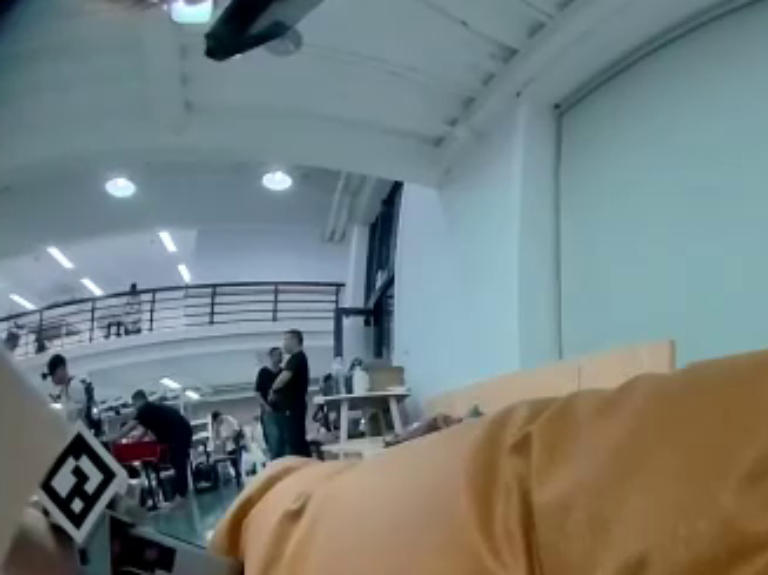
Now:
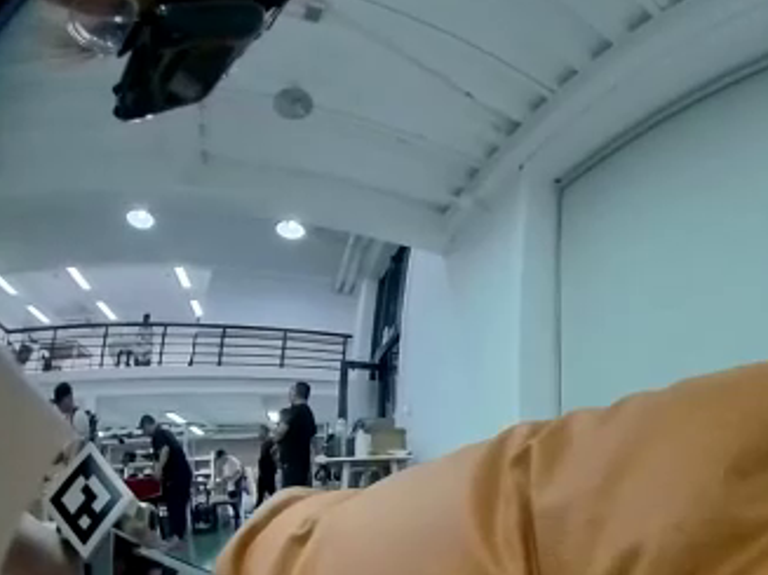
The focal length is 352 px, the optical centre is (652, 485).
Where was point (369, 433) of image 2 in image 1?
[367, 370]
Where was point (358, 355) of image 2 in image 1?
[351, 302]
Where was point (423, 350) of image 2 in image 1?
[419, 292]
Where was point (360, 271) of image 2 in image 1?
[350, 217]
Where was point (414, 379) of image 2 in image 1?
[410, 321]
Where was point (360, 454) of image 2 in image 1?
[358, 391]
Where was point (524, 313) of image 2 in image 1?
[524, 240]
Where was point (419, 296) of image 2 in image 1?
[413, 235]
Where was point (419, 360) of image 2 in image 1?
[414, 302]
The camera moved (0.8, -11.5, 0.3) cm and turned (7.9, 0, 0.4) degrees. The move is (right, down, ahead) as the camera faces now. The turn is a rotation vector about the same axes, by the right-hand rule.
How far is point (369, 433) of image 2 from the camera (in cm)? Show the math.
Match in image 1: (367, 370)
Lens distortion: too large to triangulate
Depth ~ 210.2 cm
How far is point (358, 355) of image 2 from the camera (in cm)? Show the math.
Match in image 1: (351, 302)
Lens distortion: too large to triangulate
Depth ~ 524.6 cm
